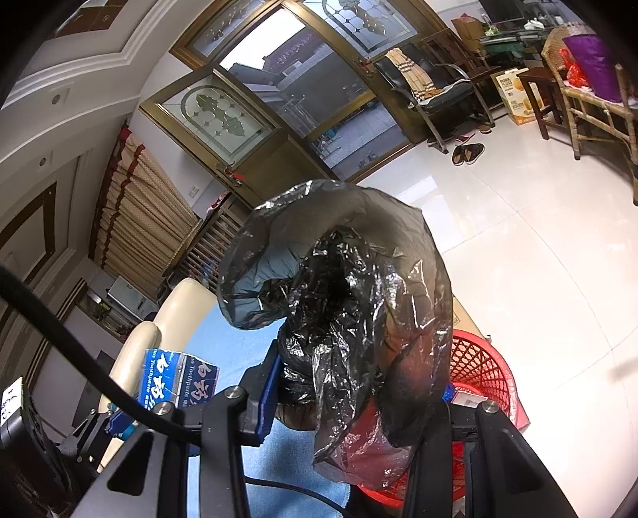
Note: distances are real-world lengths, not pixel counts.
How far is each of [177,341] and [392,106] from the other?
2.621m

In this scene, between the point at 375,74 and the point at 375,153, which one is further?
the point at 375,153

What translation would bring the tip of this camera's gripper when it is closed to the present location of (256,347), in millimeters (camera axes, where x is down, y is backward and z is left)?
(127, -434, 162)

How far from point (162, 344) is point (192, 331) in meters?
0.174

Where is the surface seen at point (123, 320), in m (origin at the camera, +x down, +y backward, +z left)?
(0.698, -3.131, 3.425)

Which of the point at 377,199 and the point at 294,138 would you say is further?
the point at 294,138

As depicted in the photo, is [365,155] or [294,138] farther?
[365,155]

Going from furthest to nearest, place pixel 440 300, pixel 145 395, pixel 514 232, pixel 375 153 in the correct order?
1. pixel 375 153
2. pixel 514 232
3. pixel 145 395
4. pixel 440 300

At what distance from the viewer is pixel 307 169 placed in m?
2.279

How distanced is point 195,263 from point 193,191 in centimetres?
94.1

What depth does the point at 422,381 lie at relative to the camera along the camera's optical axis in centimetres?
6.8

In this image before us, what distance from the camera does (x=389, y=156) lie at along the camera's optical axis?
2367 millimetres

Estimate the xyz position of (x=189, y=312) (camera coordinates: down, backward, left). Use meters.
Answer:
(0.159, -1.061, 0.648)

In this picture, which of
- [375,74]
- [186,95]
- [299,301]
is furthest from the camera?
[375,74]

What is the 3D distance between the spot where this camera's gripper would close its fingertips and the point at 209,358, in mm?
745

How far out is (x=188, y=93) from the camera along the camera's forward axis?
1.464 m

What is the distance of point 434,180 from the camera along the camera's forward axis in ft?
5.177

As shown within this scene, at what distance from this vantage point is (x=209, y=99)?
160.9cm

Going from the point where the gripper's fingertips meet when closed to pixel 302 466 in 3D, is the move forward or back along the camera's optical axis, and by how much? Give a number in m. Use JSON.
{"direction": "forward", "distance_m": 0.141}

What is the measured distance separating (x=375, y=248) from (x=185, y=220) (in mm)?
3399

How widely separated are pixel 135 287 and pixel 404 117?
4.807m

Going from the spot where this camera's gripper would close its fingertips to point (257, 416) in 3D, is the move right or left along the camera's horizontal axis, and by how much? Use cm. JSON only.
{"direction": "left", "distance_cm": 2.3}

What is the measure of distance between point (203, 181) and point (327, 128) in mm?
1581

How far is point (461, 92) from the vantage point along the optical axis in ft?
4.107

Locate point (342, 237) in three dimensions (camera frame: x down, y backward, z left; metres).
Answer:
(-0.016, -0.087, -0.007)

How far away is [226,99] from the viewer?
170.8 centimetres

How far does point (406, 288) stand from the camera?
74 millimetres
